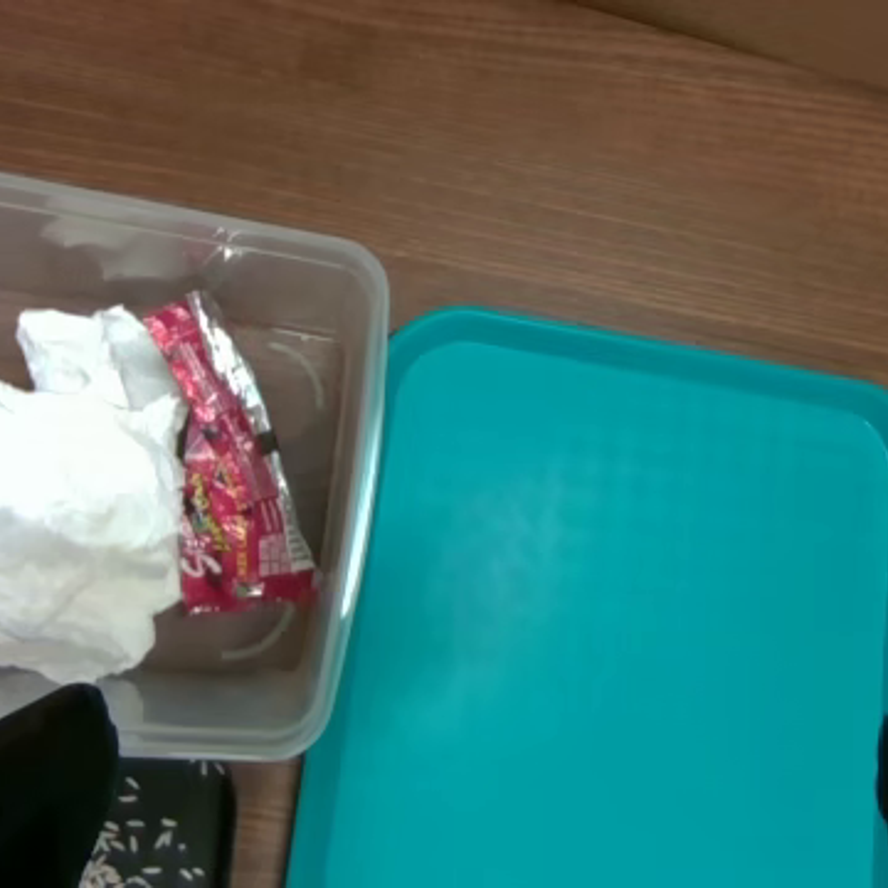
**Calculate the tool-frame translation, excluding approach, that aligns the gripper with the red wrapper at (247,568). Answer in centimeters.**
11.0 centimeters to the left / 12.9 centimeters down

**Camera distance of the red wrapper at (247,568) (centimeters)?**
roughly 34.9 centimeters

